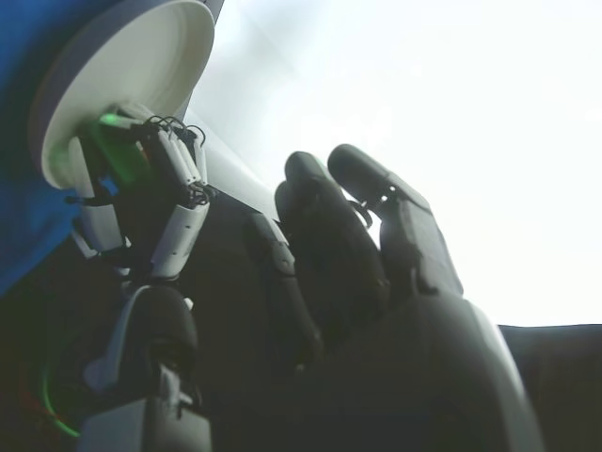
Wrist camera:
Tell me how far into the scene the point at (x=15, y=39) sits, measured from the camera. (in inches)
~6.4 inches
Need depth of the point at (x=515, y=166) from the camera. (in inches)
~17.1 inches
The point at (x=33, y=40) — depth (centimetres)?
~17.4 centimetres
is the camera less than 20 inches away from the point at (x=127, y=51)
Yes
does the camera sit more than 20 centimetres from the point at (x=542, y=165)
Yes
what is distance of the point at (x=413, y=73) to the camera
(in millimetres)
~387 millimetres
